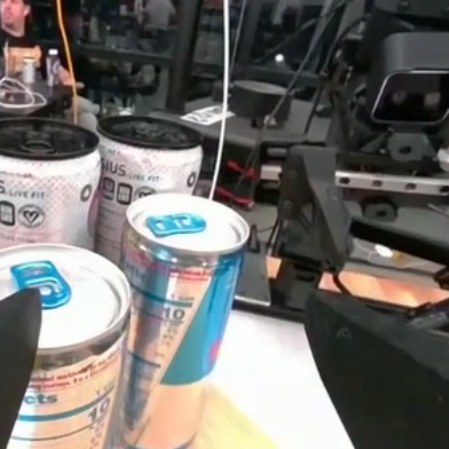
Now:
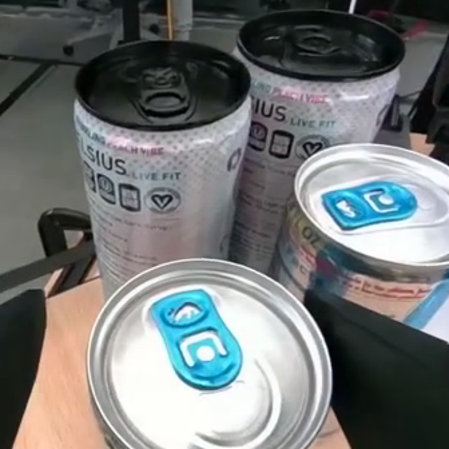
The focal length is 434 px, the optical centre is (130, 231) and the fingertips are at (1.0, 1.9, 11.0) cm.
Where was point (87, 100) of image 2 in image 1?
out of view
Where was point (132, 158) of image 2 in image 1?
[10, 179]
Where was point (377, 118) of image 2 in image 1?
[187, 179]
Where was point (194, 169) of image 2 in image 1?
[55, 191]
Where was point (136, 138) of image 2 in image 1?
[14, 163]
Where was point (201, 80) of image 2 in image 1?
[66, 139]
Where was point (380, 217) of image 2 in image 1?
[182, 230]
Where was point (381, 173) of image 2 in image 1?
[186, 209]
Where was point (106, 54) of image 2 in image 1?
[1, 122]
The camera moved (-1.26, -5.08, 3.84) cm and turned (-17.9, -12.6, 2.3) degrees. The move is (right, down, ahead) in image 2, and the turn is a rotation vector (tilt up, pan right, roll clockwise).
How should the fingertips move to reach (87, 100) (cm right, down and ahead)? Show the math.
Same point in image 1: out of view, so can't triangulate
Depth by eye ≈ 13.1 cm
Right of the camera = (x - centre x) · depth / focal length = (87 - 130) · 13.1 / 434 = -1.3 cm
Down from the camera = (y - centre y) · depth / focal length = (100 - 231) · 13.1 / 434 = -4.0 cm
From the fingertips = (right, down, depth) - fingertips = (-1.3, -4.0, 13.1) - (1.0, 1.9, 11.0) = (-2.3, -5.9, 2.1) cm
Between the fingers? no
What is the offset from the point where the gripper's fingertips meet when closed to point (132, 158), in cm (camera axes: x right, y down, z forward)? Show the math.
Same point in image 1: (10, 179)
Lens distortion: small
Corrected for the turn = (10, 179) rotated by (17.9, 12.6, -2.3) degrees = (98, 39)
Parallax in y = 39 - 158 = -119 px
Pixels from centre = 39 - 231 = -192 px
Depth = (focal length · move down - pixels from centre · move ahead) / parallax = (434 · (-5.08) - (-192) · 3.84) / (-119) = (-2204.72 - (-737.28)) / (-119) = -1467.44 / (-119) = 12.3 cm
Right of the camera = (x - centre x) · depth / focal length = (132 - 130) · 12.3 / 434 = 0.1 cm
Down from the camera = (y - centre y) · depth / focal length = (158 - 231) · 12.3 / 434 = -2.1 cm
From the fingertips = (right, down, depth) - fingertips = (0.1, -2.1, 12.3) - (1.0, 1.9, 11.0) = (-0.9, -4.0, 1.3) cm
Between the fingers? no
